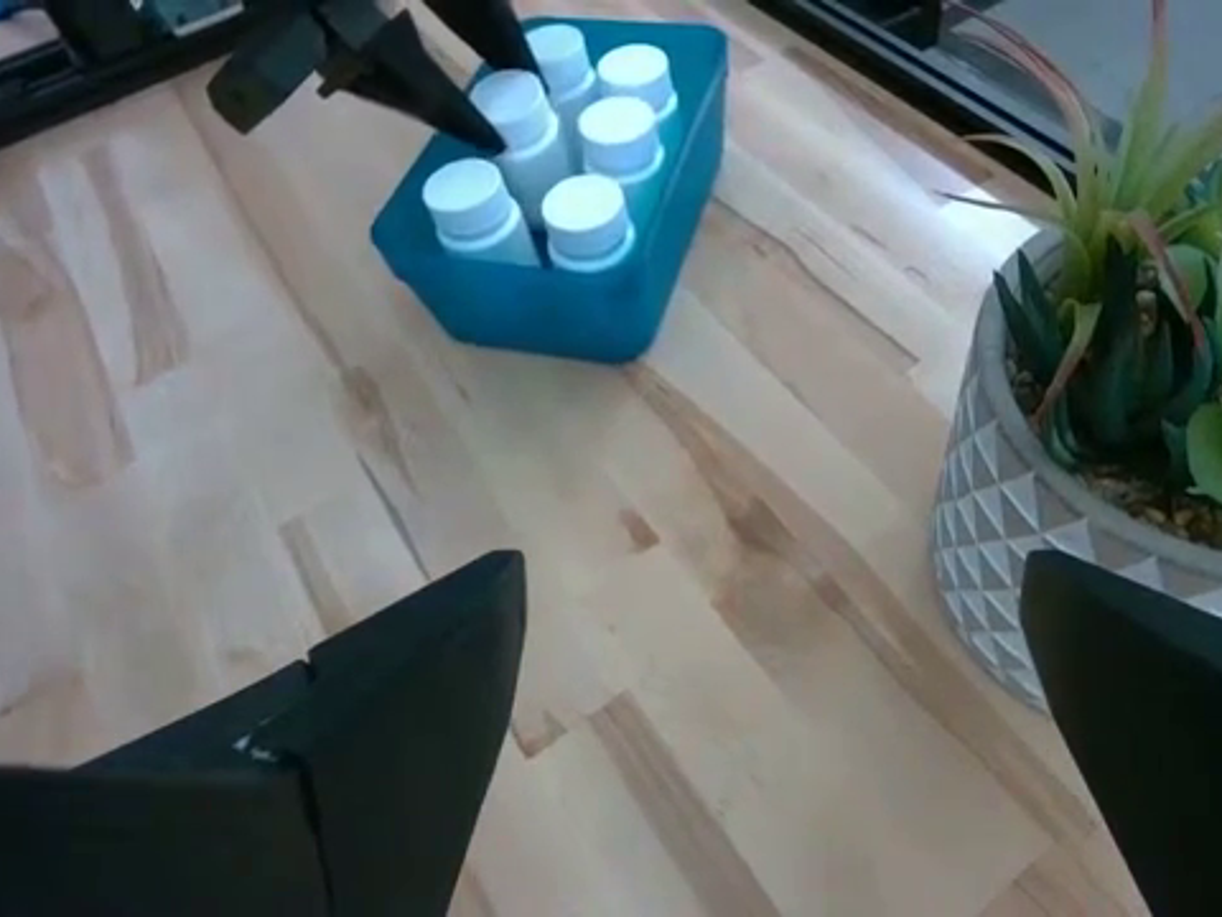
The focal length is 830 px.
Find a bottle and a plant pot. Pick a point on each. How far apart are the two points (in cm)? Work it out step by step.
Bottle: pixel (469, 202), depth ≈ 36.2 cm
Plant pot: pixel (1017, 508), depth ≈ 21.8 cm
Difference in the image plane ≈ 22.5 cm
Depth difference = 36.2 − 21.8 = 14.4 cm
Distance = √(difference in the image plane² + depth difference²) = √(22.5² + 14.4²) = 26.7 cm
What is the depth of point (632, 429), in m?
0.38
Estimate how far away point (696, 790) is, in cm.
28.7
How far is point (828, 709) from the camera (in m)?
0.30
